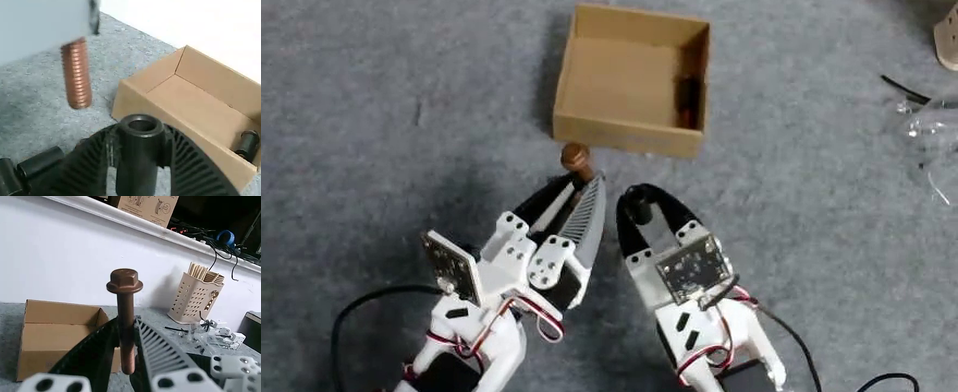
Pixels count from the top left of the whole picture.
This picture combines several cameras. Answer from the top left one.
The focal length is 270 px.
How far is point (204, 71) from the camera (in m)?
0.378
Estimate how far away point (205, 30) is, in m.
0.459
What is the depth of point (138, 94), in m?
0.262
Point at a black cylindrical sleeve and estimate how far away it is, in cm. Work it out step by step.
Pixel: (137, 147)
Edges: (120, 158), (158, 159)
Apparent size = √((158 - 120)² + (159 - 158)²) = 38 px
Actual size ≈ 1.6 cm
Depth = focal length · actual size / apparent size = 270 · 1.6 / 38 = 11.4 cm
